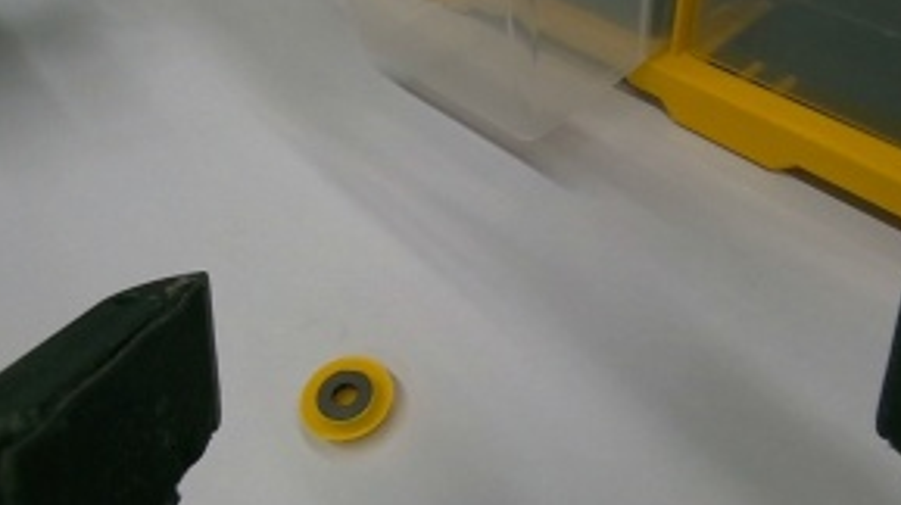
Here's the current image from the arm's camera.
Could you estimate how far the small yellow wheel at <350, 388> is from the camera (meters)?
0.220
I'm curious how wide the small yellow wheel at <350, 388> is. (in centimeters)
2.9
